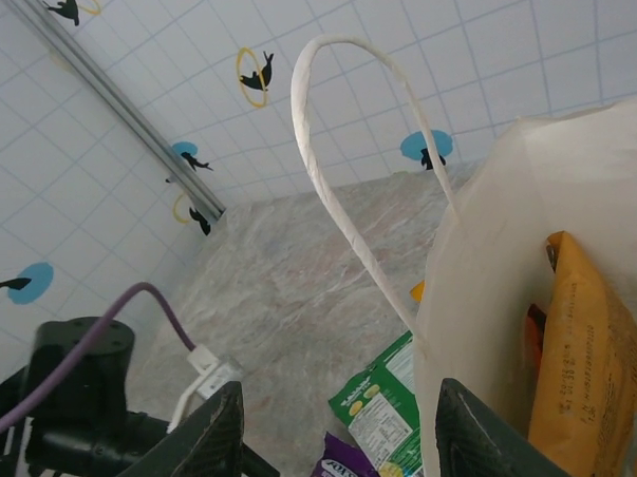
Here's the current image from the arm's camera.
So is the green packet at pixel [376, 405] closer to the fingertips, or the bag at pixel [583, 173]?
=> the bag
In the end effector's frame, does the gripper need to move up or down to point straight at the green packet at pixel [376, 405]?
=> down
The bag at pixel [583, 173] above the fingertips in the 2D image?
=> yes
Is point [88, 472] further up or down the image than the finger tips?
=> down
